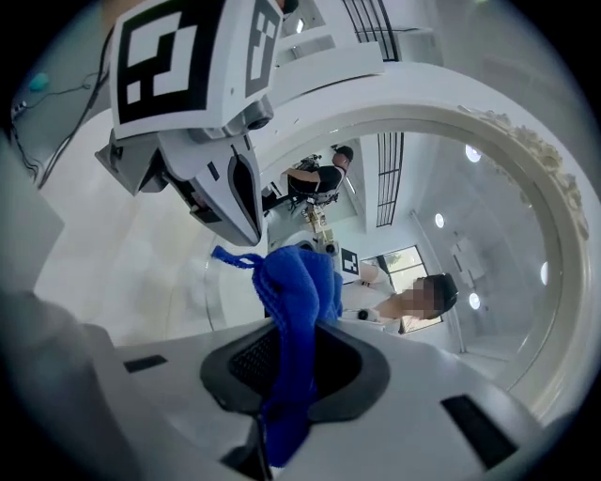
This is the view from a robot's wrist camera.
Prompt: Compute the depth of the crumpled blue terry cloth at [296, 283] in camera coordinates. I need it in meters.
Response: Roughly 0.091 m

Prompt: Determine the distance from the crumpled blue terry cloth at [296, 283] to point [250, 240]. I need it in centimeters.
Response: Roughly 7.0 cm

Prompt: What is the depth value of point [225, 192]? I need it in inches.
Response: Roughly 3.5 in

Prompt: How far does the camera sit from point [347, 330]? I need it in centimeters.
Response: Roughly 7.4 cm

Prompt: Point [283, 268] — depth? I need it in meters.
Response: Roughly 0.094 m

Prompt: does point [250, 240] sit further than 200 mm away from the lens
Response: Nope

